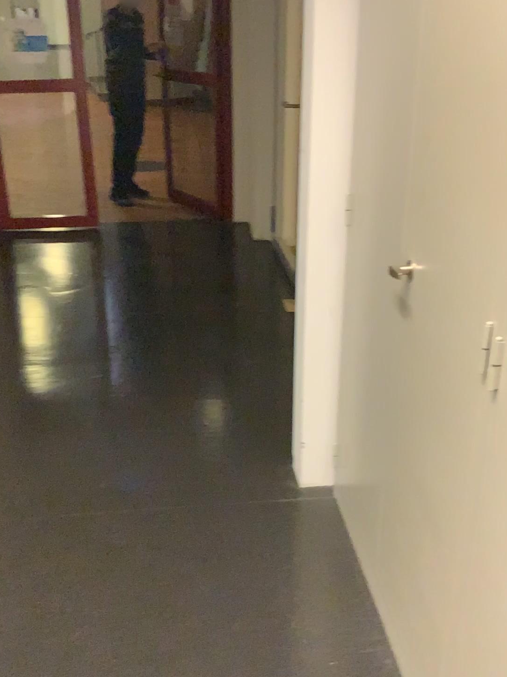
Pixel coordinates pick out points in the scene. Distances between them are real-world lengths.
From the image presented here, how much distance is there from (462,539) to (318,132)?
1.22 meters

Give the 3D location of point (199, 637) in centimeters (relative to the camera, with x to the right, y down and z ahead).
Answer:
(-14, 77, 190)

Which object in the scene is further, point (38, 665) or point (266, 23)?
point (266, 23)

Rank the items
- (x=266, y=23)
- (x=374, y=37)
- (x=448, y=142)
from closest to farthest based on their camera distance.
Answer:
(x=448, y=142), (x=374, y=37), (x=266, y=23)

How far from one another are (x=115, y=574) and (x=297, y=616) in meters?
0.53

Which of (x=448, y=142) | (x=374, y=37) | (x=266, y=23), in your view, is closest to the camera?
(x=448, y=142)

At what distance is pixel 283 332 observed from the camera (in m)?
3.85

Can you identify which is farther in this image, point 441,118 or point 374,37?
point 374,37

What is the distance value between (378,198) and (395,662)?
3.63ft

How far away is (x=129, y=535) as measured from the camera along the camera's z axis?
227 cm

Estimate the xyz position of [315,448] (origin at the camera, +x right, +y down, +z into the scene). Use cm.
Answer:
(20, 36, 246)

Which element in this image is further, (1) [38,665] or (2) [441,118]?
(1) [38,665]

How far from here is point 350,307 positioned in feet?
6.42

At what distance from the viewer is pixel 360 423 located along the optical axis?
1953 millimetres

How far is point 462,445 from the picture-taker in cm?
132

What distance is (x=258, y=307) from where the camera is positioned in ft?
13.7

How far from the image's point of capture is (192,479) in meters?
2.56

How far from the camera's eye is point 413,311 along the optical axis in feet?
5.18

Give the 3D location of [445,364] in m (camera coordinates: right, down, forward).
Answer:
(0.36, 0.05, 1.41)

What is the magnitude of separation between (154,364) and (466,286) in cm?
234

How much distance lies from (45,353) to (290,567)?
1.92 m

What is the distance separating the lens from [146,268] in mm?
4834

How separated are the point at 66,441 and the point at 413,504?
5.19 ft
